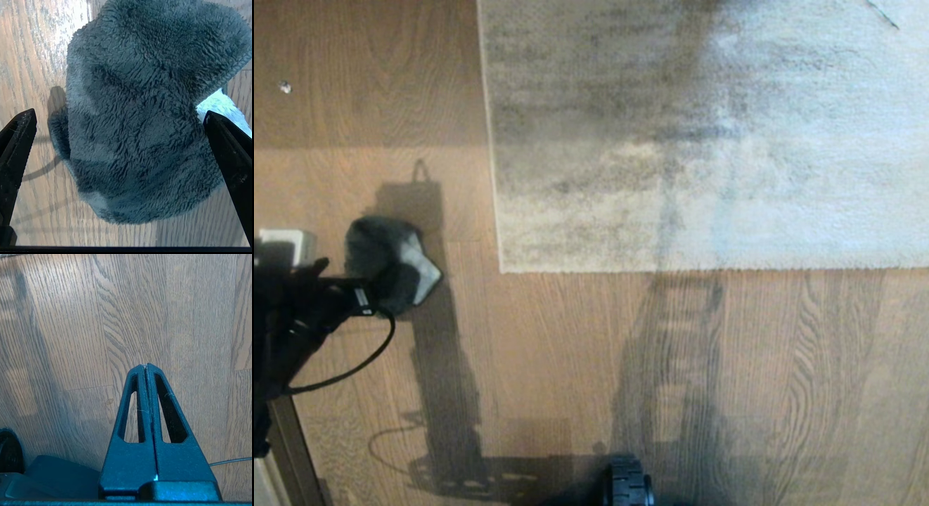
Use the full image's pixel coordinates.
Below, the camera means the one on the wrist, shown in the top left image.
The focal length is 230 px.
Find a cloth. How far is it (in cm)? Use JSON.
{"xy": [143, 115], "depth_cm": 12.3}
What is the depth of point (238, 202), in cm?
9.1
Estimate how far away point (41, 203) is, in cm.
21.4
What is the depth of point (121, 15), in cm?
10.6
